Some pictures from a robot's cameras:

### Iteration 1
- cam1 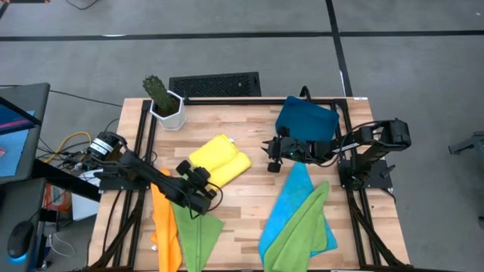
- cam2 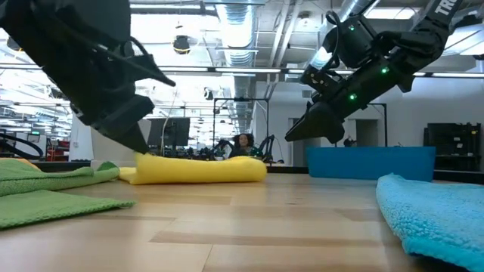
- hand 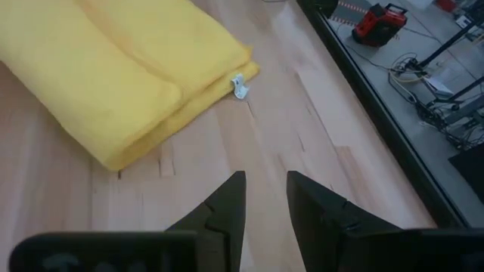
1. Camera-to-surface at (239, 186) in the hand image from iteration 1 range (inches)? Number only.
3.4

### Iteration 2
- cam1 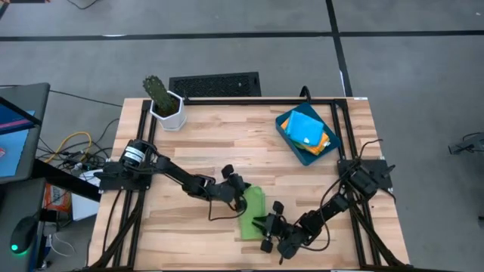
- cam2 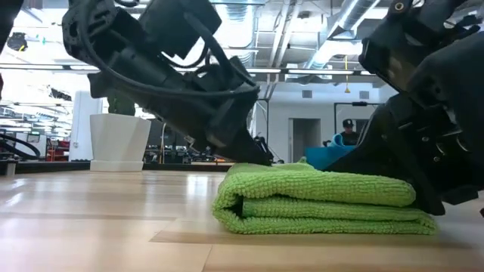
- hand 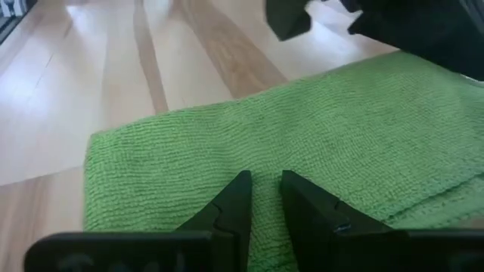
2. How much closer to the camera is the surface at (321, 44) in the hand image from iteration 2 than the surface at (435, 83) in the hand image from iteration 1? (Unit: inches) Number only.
92.1
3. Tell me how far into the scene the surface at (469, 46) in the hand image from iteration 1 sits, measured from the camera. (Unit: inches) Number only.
136.7
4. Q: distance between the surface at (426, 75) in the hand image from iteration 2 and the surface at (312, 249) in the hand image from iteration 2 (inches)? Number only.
4.9
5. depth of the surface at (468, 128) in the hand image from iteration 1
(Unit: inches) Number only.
87.6
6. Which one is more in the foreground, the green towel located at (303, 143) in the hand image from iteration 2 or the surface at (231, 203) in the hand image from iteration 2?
surface at (231, 203) in the hand image from iteration 2
